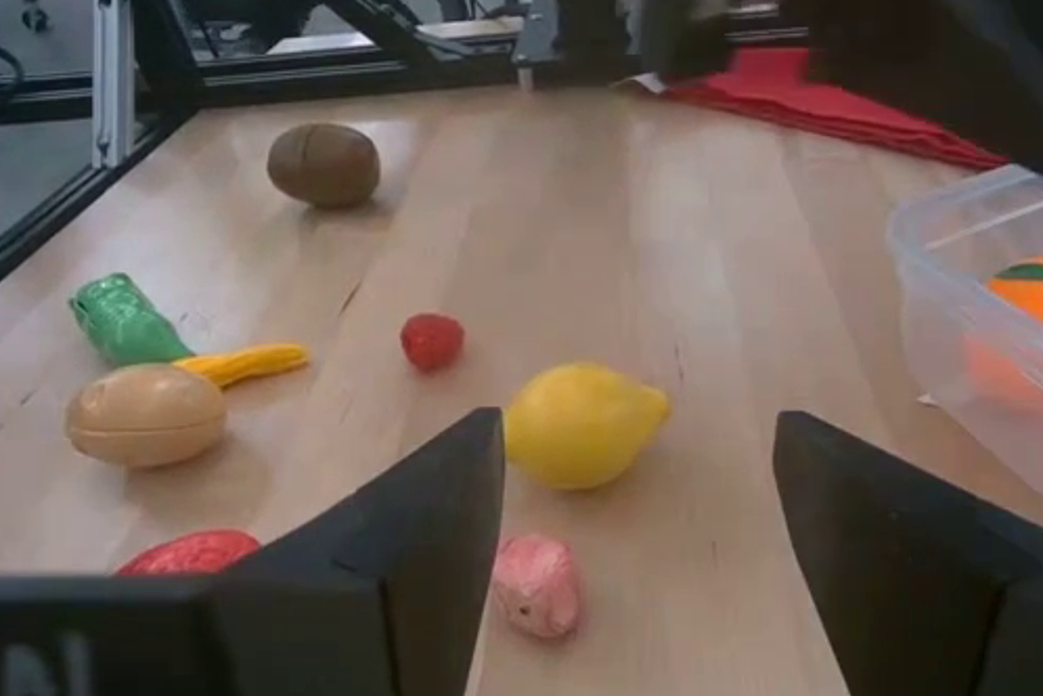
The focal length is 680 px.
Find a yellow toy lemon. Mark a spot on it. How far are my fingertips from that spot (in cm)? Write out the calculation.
Where the fingertips would meet: pixel (638, 458), depth ~ 10.9 cm
Yellow toy lemon: pixel (585, 414), depth ~ 22.6 cm
Forward = object depth - fingertip depth = 22.6 - 10.9 = 11.7 cm
Right of the fingertips ~ -0.6 cm
Down from the fingertips ~ 0.5 cm
Distance = sqrt(forward**2 + right**2 + down**2) = sqrt(11.7**2 + (-0.6)**2 + 0.5**2) = 11.7 cm
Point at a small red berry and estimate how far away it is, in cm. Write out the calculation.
Position in the image: (432, 330)
Opposite edges: (403, 342), (461, 342)
Span in pixels = 461 - 403 = 58 px
True span ~ 2.5 cm
Depth = focal length * true span / span in pixels = 680 * 2.5 / 58 = 29.3 cm
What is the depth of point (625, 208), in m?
0.394
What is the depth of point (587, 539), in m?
0.231
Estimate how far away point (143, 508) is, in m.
0.260
